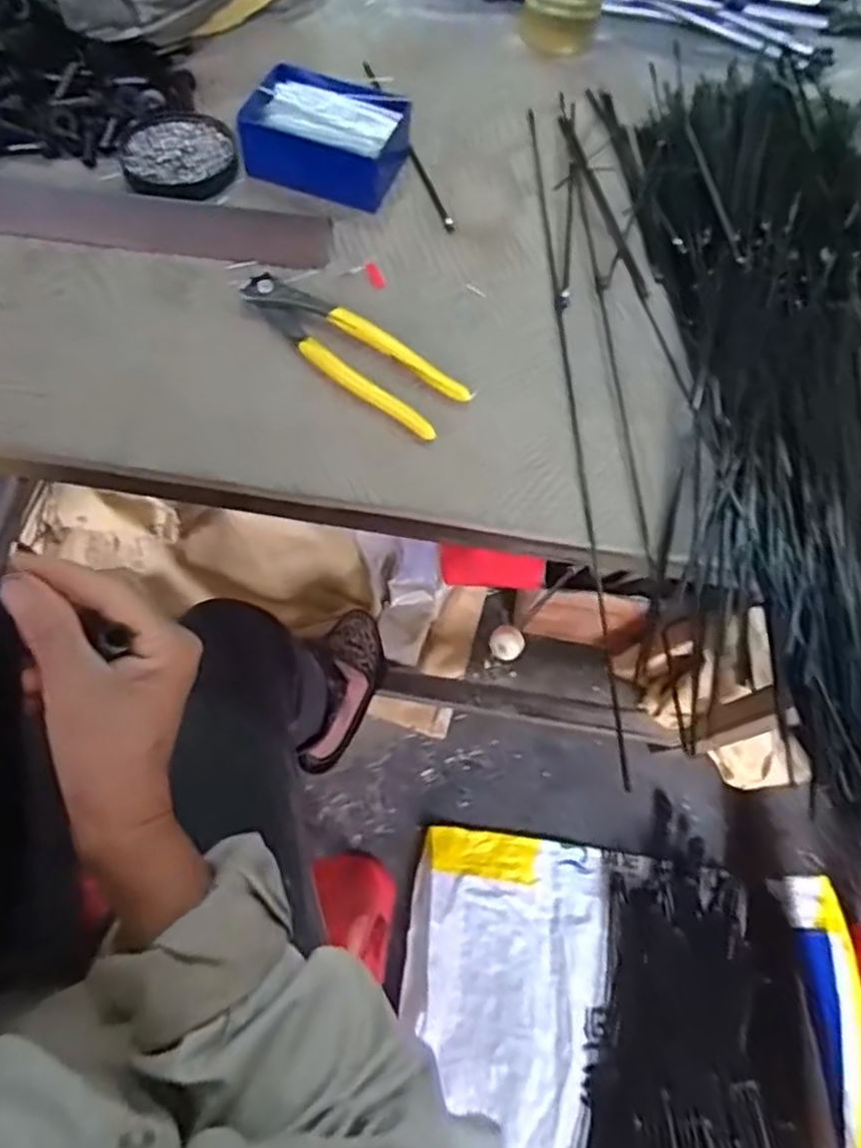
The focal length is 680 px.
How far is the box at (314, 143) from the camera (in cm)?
50.6
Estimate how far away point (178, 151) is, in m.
0.499
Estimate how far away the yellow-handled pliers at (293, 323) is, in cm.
43.2
